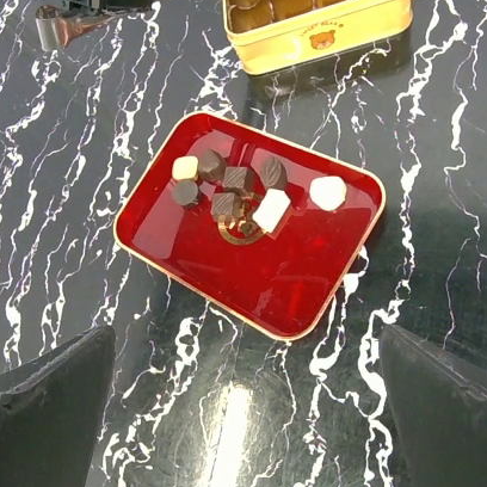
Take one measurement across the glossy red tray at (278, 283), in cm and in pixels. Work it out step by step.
Actual size ≈ 16.6 cm
Edge pixels: (203, 293), (291, 143)
Size in pixels = √((291 − 203)² + (293 − 143)²) = 174 px
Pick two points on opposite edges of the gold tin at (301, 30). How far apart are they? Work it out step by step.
Actual size ≈ 17.9 cm
Edge pixels: (226, 30), (404, 30)
Size in pixels = 404 − 226 = 178 px
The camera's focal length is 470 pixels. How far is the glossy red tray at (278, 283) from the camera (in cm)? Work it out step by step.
Depth = focal length × actual size / size in pixels = 470 × 16.6 / 174 = 44.8 cm
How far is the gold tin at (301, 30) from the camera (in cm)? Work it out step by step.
Depth = focal length × actual size / size in pixels = 470 × 17.9 / 178 = 47.3 cm
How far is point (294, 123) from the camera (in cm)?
47.5
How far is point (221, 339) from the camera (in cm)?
43.0
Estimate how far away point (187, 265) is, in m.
0.461
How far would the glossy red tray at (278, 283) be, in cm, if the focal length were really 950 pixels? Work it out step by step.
Depth = focal length × actual size / size in pixels = 950 × 16.6 / 174 = 90.6 cm
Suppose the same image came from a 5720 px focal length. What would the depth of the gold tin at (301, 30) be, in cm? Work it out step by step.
Depth = focal length × actual size / size in pixels = 5720 × 17.9 / 178 = 575.2 cm
